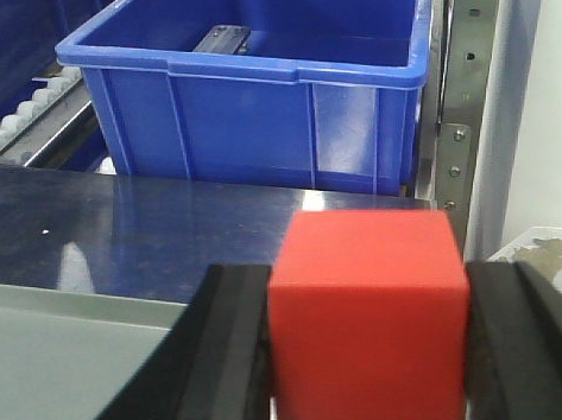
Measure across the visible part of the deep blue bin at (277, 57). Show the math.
True size ≈ 35.0 cm
Edges: (58, 45), (426, 66)
Size in the image = √((426 - 58)² + (66 - 45)²) = 369 px
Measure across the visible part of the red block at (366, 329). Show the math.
True size ≈ 3.1 cm
Edges: (270, 329), (465, 329)
Size in the image = 465 - 270 = 195 px
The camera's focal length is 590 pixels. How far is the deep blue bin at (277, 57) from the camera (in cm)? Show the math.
Distance = focal length · true size / size in the image = 590 · 35.0 / 369 = 56.0 cm
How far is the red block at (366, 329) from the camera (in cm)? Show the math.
Distance = focal length · true size / size in the image = 590 · 3.1 / 195 = 9.4 cm
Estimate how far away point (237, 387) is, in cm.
7.7
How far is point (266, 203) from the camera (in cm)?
57.9
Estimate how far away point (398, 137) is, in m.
0.58
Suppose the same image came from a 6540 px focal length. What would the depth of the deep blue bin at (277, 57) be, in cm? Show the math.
Distance = focal length · true size / size in the image = 6540 · 35.0 / 369 = 620.3 cm
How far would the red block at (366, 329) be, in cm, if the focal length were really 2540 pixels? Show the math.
Distance = focal length · true size / size in the image = 2540 · 3.1 / 195 = 40.4 cm
